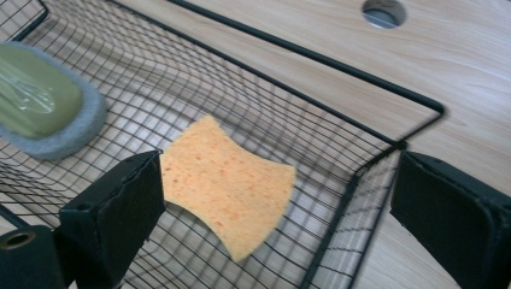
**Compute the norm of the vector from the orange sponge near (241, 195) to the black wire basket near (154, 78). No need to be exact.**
Best guess: 153 millimeters.

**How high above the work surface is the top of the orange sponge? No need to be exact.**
Its top is 33 millimeters up.

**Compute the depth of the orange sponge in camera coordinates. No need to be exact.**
Its depth is about 187 millimeters.

